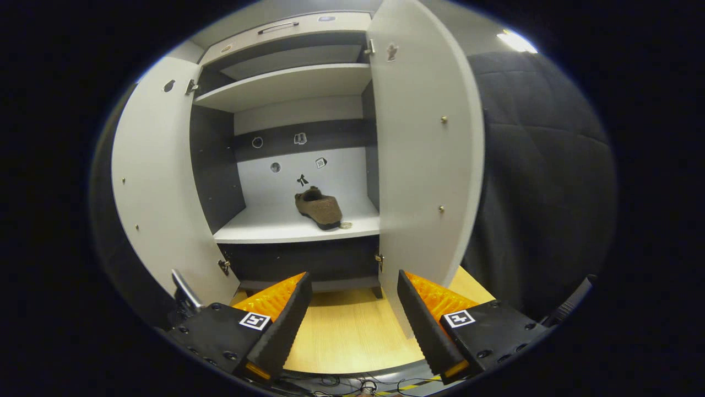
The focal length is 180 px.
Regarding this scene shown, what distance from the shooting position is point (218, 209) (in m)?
0.43

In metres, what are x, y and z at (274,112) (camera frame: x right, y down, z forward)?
(-0.296, -0.385, 0.532)

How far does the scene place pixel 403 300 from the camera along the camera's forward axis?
0.373 ft

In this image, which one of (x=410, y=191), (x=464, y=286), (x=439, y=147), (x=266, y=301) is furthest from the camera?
(x=464, y=286)

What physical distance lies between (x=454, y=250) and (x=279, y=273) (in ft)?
1.76

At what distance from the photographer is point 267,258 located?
569 millimetres

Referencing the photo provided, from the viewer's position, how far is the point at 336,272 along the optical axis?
0.52 meters

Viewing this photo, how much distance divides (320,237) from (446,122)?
353 millimetres

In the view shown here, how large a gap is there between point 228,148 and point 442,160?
2.206 feet

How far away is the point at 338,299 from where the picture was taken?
530mm

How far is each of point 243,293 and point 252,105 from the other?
2.598 feet

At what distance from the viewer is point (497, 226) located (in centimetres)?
67.8

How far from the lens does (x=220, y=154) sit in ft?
1.46

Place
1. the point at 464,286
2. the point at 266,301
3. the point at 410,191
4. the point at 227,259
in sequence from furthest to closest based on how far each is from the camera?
the point at 464,286 → the point at 227,259 → the point at 410,191 → the point at 266,301

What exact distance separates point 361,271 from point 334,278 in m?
0.09

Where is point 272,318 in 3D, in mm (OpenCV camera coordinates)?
(-46, 74, 71)

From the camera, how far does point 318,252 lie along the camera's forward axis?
624 millimetres

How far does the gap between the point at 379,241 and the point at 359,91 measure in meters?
0.56

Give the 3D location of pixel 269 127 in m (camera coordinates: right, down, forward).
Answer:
(-0.313, -0.320, 0.549)

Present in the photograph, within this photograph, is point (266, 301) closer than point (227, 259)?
Yes

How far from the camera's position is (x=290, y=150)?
0.59 meters

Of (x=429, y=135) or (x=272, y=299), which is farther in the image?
(x=429, y=135)
